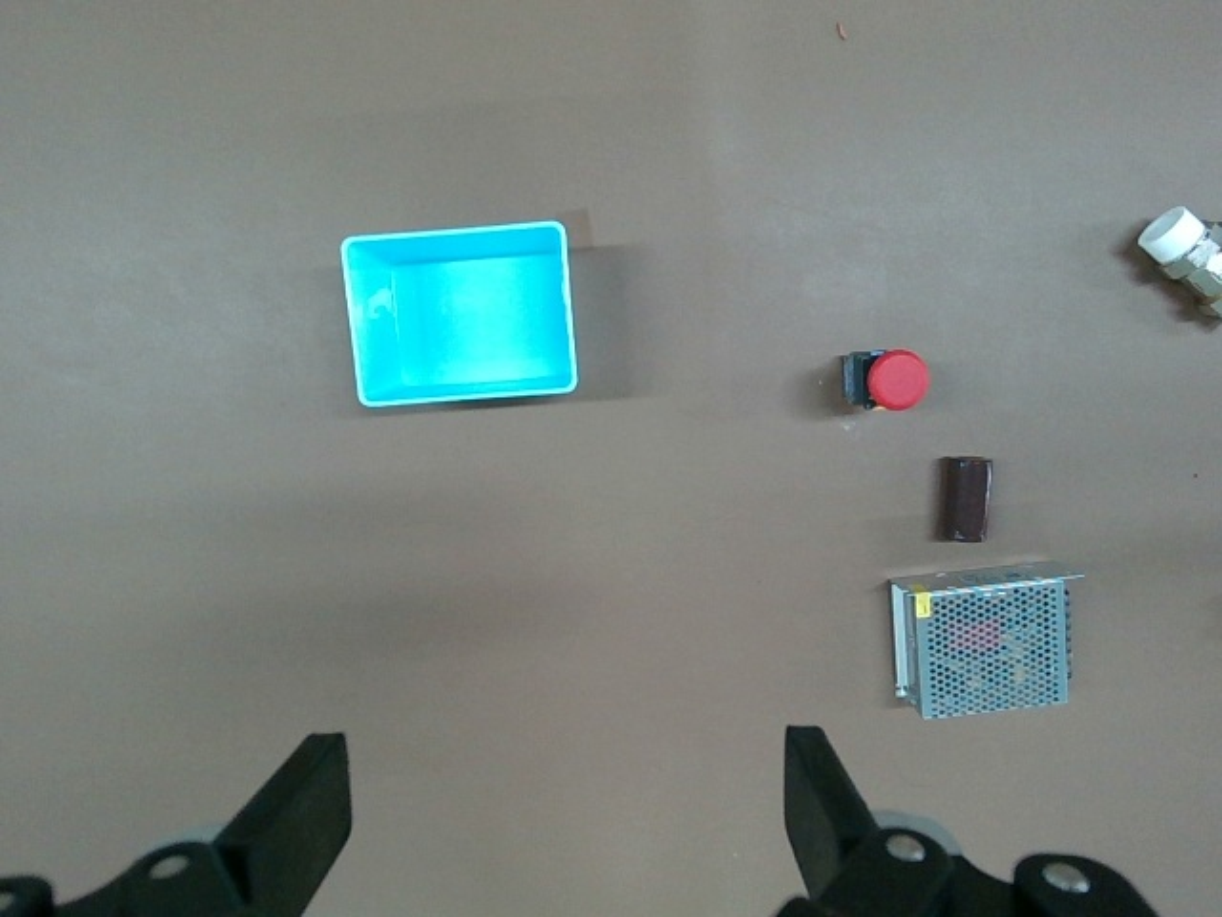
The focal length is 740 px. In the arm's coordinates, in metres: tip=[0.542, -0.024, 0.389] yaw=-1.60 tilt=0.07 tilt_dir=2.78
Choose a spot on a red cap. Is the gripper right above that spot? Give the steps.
Red cap: pixel (898, 381)
Going straight down, the gripper lands at: (615, 467)
Gap right in the picture ≈ 0.184 m
Gap up in the picture ≈ 0.064 m
Picture right, in the arm's axes = (cos(yaw), sin(yaw)) = (cos(-1.60), sin(-1.60)) = (-0.029, -1.000)
Picture up, in the arm's axes = (-sin(yaw), cos(yaw)) = (1.000, -0.029)
Move = gap right · picture right + gap up · picture up = 0.184 · (-0.029, -1.000) + 0.064 · (1.000, -0.029) = (0.059, -0.186) m
Goal = tip + move = (0.542, -0.024) + (0.059, -0.186) = (0.601, -0.210) m
Length of the move = √(0.059² + (-0.186)²) = 0.195 m
Lined up (within 0.02 m)? 0.195 ≥ 0.02, so no
